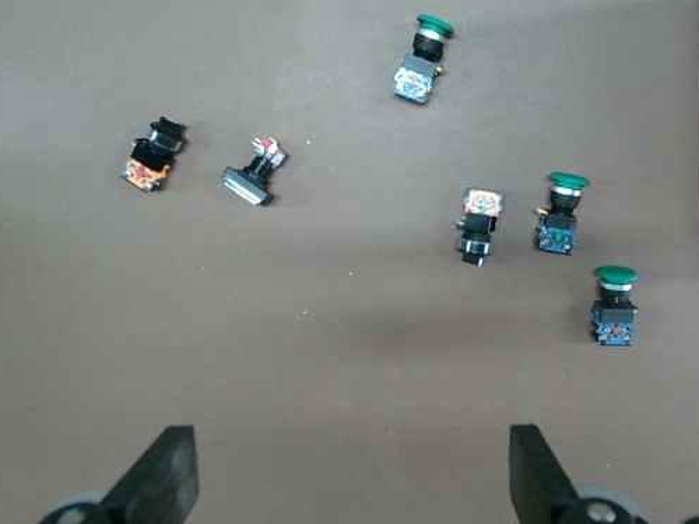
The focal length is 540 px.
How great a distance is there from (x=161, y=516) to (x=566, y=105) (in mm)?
513

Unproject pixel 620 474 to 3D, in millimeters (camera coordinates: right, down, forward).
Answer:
(302, 238, 588)

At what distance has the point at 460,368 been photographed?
0.59 metres

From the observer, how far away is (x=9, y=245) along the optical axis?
2.076 feet

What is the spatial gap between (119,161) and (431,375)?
0.41 metres

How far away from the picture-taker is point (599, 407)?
57.6 centimetres

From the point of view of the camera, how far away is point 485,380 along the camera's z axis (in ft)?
1.93

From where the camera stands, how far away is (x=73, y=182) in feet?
1.99

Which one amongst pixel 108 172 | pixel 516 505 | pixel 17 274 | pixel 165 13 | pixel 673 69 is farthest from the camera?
pixel 17 274

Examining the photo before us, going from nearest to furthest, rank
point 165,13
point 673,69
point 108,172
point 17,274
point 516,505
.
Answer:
point 516,505
point 673,69
point 165,13
point 108,172
point 17,274

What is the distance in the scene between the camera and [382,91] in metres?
0.54

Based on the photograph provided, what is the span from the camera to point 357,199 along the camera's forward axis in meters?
0.57

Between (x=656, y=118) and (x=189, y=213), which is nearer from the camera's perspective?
(x=656, y=118)

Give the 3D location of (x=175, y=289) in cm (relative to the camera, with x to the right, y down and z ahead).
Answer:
(-19.2, 3.1, 61.6)

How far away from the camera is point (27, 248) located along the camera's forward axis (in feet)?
2.07

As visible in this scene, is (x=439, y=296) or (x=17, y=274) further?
(x=17, y=274)

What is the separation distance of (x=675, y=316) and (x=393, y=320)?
298mm

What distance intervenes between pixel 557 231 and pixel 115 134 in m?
0.47

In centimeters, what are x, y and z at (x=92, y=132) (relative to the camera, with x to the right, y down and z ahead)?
(-27.4, -14.0, 59.2)

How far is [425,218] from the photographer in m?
0.56

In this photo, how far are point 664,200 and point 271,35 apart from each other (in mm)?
431

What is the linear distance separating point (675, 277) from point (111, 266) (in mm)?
609
